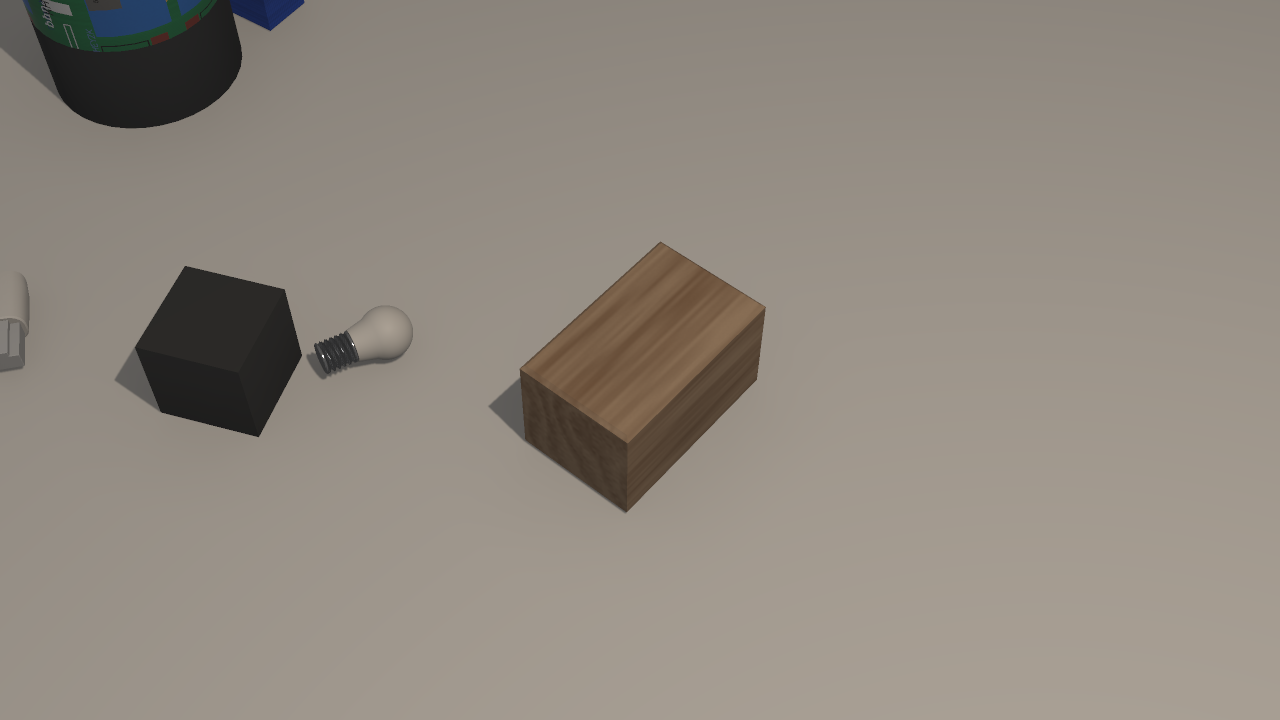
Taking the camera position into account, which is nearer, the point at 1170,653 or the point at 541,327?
the point at 1170,653

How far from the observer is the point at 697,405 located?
0.508m

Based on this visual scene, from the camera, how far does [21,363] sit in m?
0.538

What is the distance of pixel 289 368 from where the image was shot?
53.9 cm

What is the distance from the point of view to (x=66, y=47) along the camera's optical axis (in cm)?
58.8

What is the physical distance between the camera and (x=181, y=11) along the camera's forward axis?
58.6 centimetres

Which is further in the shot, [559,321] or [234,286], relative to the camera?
[559,321]

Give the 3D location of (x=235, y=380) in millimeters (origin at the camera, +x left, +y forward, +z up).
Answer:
(132, 502, -7)

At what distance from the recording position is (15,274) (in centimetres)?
55.4

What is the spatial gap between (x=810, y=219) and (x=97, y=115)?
0.938ft

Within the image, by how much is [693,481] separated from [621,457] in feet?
0.137

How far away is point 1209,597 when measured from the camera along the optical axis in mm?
494

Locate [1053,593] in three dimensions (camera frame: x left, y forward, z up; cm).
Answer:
(-13.3, 49.4, -7.5)

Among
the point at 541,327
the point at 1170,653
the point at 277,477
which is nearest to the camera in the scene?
the point at 1170,653

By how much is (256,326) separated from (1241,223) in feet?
1.215

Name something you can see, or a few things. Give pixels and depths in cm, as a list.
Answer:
- bulb (368,339): 53.4 cm

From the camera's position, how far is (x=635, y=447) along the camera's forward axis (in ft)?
1.587

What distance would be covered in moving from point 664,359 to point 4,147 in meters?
0.295
